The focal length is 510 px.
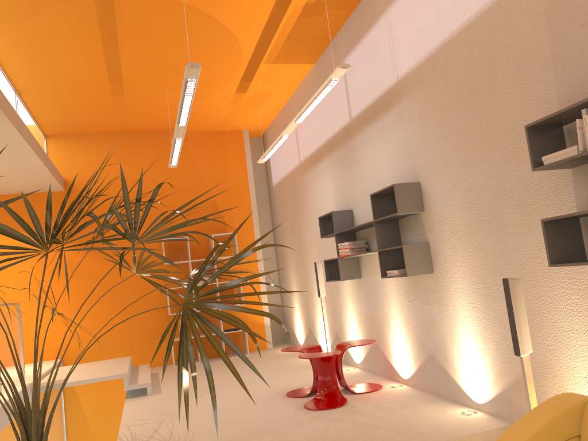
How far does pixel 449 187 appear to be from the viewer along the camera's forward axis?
3.99 metres

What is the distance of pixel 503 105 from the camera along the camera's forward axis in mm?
3327

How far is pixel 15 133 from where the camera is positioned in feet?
17.1

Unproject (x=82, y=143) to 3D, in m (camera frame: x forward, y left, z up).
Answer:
(8.29, 3.45, 1.26)

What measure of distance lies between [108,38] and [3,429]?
393 cm

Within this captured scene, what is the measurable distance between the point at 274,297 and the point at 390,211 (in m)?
4.94

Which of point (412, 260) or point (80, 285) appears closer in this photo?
point (412, 260)

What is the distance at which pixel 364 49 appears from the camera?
5185 millimetres

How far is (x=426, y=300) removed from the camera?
4.45 metres

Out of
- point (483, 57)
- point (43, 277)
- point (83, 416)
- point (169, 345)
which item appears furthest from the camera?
point (83, 416)

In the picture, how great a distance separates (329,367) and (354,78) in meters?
3.01

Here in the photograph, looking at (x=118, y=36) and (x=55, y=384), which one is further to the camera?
(x=55, y=384)

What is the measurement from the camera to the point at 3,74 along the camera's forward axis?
5.81 meters

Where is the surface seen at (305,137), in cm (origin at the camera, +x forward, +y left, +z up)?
(718, -17, 117)

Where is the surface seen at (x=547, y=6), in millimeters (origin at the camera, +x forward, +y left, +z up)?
(2918, -1453, 1229)

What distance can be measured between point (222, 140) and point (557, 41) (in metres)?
6.68

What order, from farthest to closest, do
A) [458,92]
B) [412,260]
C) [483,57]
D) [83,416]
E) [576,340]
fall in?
[83,416] → [412,260] → [458,92] → [483,57] → [576,340]

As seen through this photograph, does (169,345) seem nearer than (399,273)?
Yes

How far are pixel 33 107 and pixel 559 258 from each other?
671cm

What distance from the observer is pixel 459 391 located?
4091 millimetres

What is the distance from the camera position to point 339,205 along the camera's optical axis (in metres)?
6.19

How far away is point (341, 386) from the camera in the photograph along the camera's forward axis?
5060 millimetres

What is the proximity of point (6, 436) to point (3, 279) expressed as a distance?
11.9 ft
